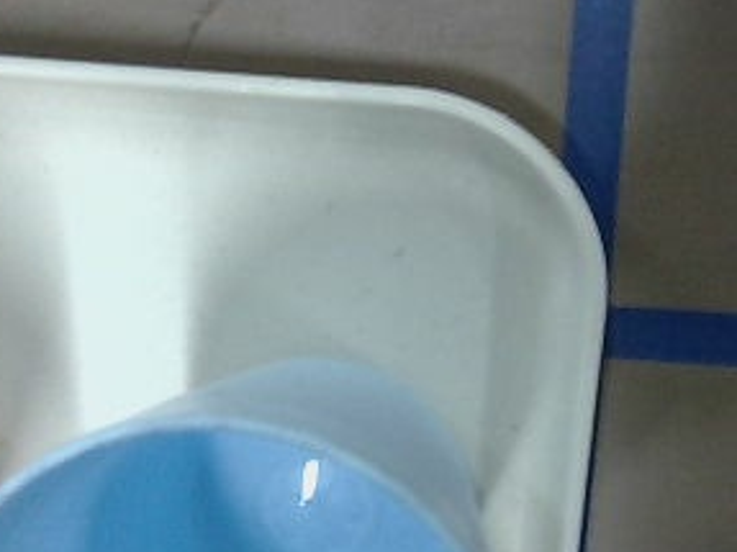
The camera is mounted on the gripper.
(1) quick q: the spot at pixel column 73, row 65 under 0.1 meters from the cam? True or false?
Solution: false
(2) Along the viewing direction, how far away is the spot at pixel column 525, row 237? Measure in metres.
Solution: 0.203 meters
(3) What's the camera's distance to the spot at pixel column 507, row 350? Measure in metres.
Solution: 0.211 meters
(4) Could you work out the distance between the spot at pixel column 507, row 350 and the spot at pixel column 183, row 139? Measure in metres.
Solution: 0.068 meters
(5) Is the spot at pixel column 463, row 37 less than 0.1 meters out from the lens? True or false?
Solution: false
